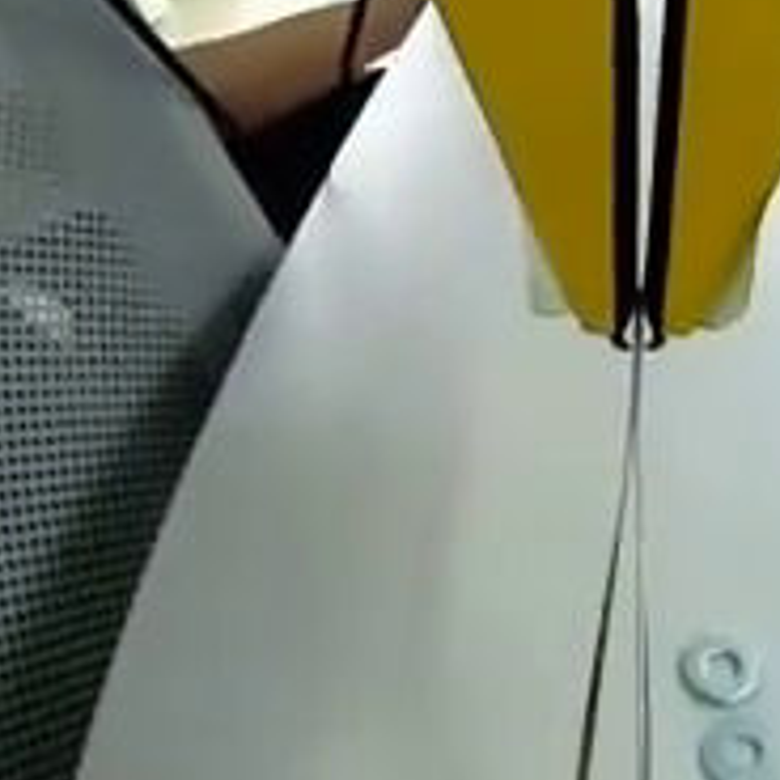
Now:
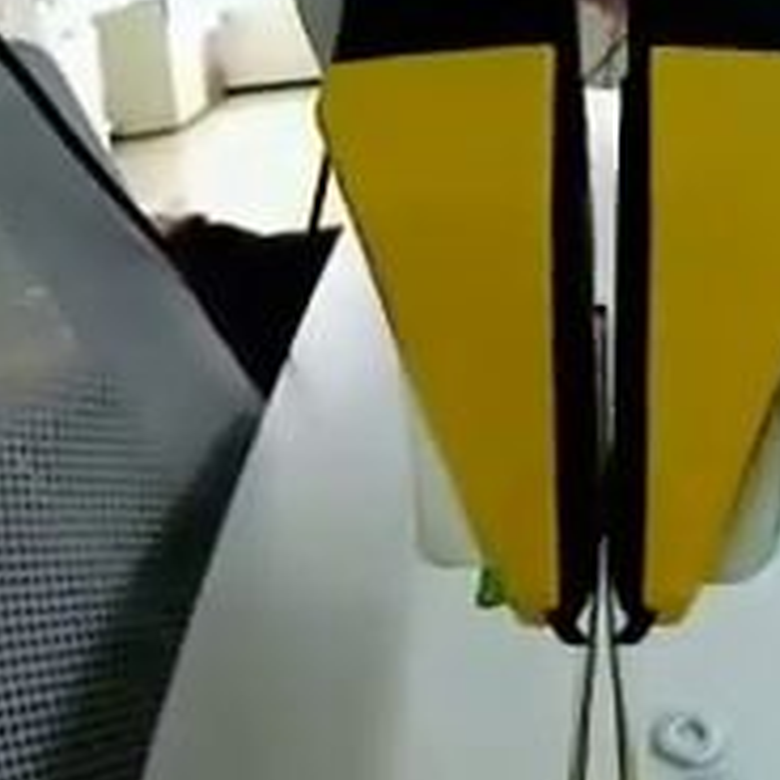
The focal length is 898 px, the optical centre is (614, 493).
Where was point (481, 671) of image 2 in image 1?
[496, 572]
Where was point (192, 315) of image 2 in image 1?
[210, 150]
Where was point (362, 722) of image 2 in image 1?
[358, 623]
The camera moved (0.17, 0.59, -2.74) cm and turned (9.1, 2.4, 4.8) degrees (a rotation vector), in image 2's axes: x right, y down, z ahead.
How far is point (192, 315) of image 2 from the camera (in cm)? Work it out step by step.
Match in image 1: (210, 150)
Lens distortion: too large to triangulate
Depth by eye ≈ 28.1 cm
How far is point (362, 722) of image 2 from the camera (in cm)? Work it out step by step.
Match in image 1: (358, 623)
Lens distortion: too large to triangulate
Depth by eye ≈ 19.2 cm
